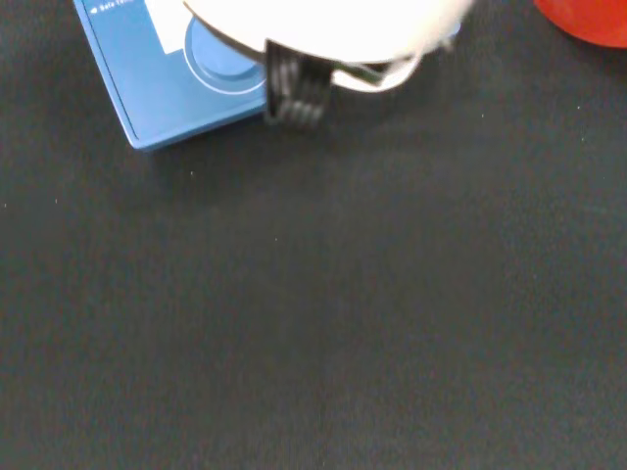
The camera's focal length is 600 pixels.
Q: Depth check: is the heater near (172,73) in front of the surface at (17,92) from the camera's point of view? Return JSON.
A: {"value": true}
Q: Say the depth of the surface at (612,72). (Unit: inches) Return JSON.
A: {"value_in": 11.5}
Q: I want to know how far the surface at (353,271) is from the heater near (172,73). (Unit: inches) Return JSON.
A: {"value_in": 4.7}
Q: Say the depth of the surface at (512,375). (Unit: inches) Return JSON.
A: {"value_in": 10.2}
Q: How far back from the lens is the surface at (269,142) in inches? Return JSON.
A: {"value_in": 11.6}
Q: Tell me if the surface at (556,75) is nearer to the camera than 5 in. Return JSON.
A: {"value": false}
